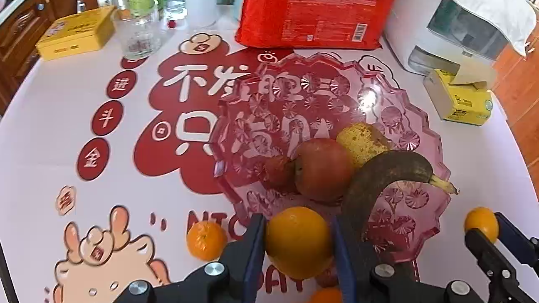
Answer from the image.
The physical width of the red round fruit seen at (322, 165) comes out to 0.060 meters.
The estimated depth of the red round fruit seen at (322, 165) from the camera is 0.253 meters.
